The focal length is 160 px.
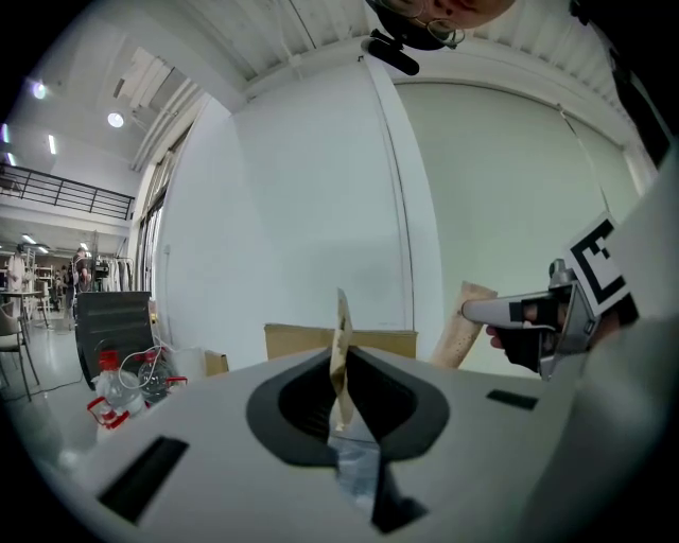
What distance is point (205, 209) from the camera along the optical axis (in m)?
0.90

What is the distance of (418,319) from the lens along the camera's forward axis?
482 mm

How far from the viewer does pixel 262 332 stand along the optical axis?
0.68 metres

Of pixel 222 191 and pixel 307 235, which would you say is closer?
pixel 307 235

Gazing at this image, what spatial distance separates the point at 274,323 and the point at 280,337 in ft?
0.23

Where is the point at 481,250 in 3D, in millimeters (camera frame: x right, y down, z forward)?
(670, -96, 618)

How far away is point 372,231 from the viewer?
0.57 metres

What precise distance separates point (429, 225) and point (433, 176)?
0.43 metres

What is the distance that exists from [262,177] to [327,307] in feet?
2.48

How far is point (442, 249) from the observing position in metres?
0.67

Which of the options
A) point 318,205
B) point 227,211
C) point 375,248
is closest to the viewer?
point 375,248

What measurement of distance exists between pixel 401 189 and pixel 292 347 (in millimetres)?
758

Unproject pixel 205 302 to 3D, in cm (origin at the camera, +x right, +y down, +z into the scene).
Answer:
(-86.9, 20.6, 83.5)

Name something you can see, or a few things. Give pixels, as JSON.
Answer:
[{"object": "wrapper", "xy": [341, 344]}]

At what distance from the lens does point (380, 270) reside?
55.0 cm

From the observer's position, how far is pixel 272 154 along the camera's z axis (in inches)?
29.11

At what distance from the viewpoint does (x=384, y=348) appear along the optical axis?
1.620 ft
